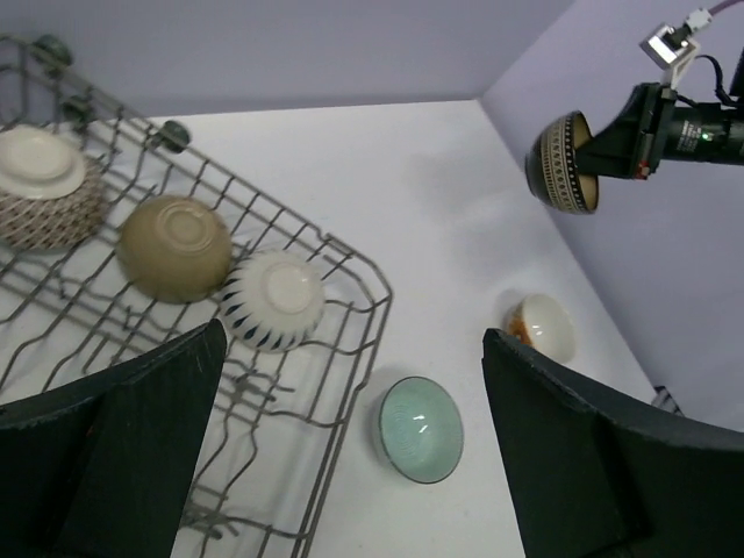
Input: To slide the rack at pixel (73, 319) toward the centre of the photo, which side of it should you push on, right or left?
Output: Left.
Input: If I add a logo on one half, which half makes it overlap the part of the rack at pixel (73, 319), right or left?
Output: Left.
